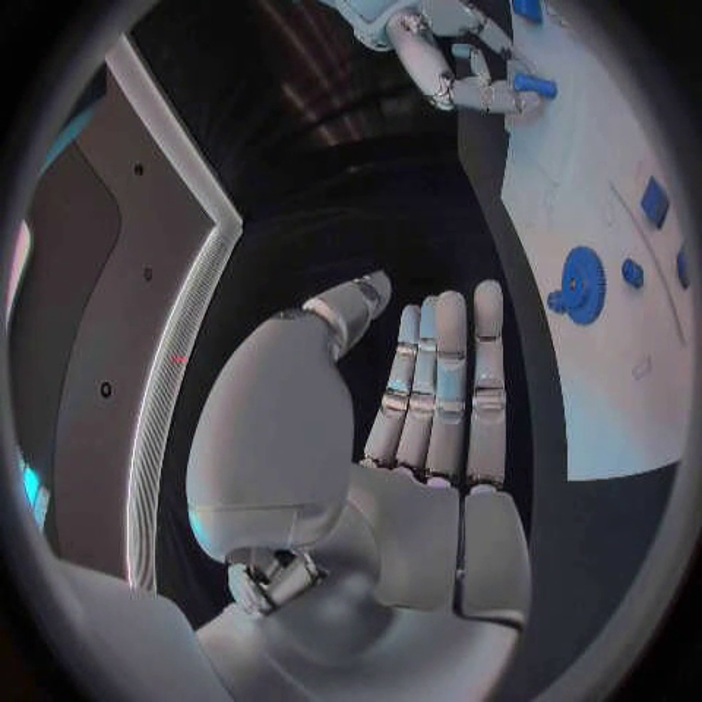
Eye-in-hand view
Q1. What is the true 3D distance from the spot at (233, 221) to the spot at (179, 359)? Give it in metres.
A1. 1.016

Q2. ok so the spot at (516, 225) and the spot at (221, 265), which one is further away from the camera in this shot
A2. spot at (221, 265)

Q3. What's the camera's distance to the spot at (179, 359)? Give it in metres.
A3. 1.011

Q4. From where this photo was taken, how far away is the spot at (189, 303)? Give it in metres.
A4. 1.089

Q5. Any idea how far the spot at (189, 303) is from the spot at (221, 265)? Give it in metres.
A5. 0.351

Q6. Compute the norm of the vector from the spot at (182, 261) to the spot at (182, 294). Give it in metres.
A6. 0.218

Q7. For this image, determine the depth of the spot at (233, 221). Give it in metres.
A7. 1.385

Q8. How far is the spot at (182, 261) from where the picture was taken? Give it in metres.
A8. 1.066

